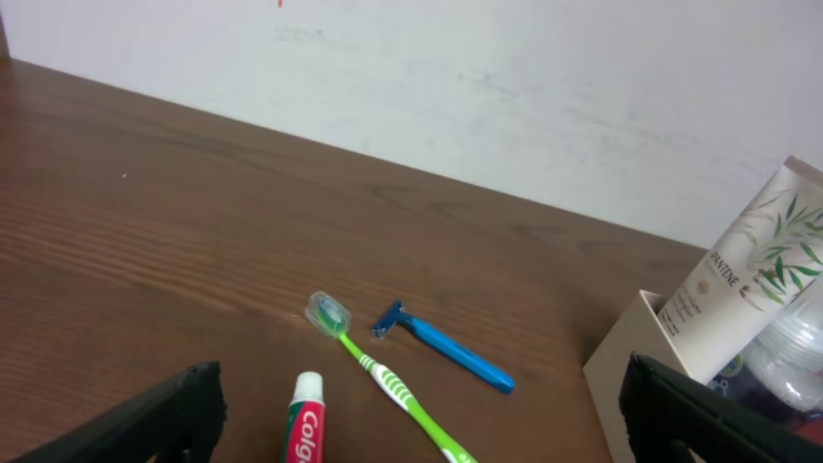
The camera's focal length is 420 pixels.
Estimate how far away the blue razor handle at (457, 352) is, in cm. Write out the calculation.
Real span ≈ 9.9 cm
Edge pixels: (402, 318), (513, 388)
Span in the image = √((513 - 402)² + (388 - 318)²) = 131 px
Depth = focal length × real span / span in the image = 420 × 9.9 / 131 = 31.7 cm
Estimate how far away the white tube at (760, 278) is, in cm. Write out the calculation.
Real span ≈ 5.4 cm
Edge pixels: (718, 242), (789, 302)
Span in the image = √((789 - 718)² + (302 - 242)²) = 93 px
Depth = focal length × real span / span in the image = 420 × 5.4 / 93 = 24.4 cm
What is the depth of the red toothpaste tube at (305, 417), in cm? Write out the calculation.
Real span ≈ 1.9 cm
Edge pixels: (290, 416), (324, 419)
Span in the image = √((324 - 290)² + (419 - 416)²) = 34 px
Depth = focal length × real span / span in the image = 420 × 1.9 / 34 = 23.5 cm
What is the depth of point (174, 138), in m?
0.505
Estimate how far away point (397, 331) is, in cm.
34.0
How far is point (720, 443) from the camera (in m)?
0.066
